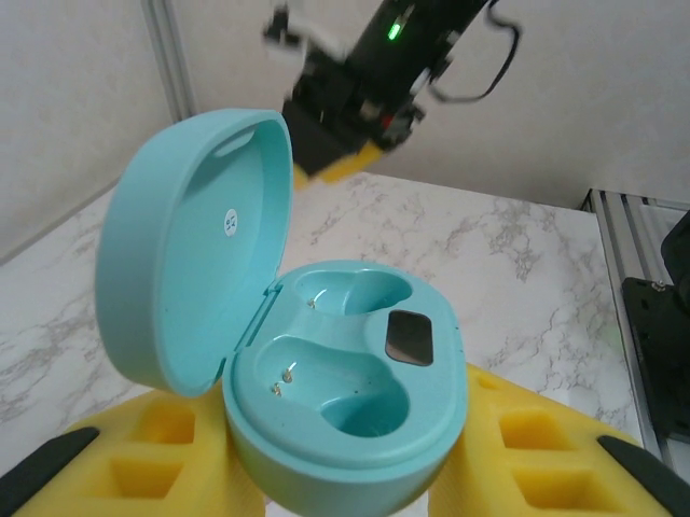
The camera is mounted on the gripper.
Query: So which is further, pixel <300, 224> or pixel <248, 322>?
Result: pixel <300, 224>
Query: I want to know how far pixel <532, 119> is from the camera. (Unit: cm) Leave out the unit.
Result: 61.8
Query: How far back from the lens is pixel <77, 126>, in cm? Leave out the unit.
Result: 60.5
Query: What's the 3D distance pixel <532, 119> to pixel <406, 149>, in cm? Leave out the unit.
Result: 19.7
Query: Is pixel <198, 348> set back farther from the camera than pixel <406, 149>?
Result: no
